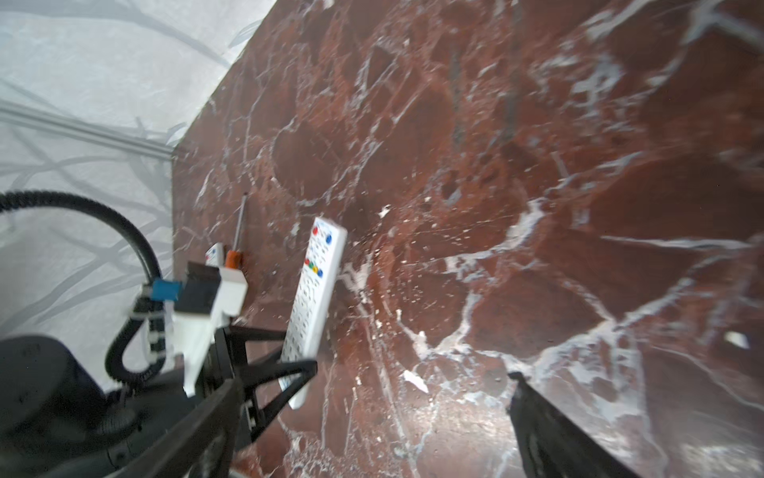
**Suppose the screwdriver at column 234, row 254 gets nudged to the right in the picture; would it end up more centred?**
Yes.

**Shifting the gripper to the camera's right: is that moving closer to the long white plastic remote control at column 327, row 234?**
No.

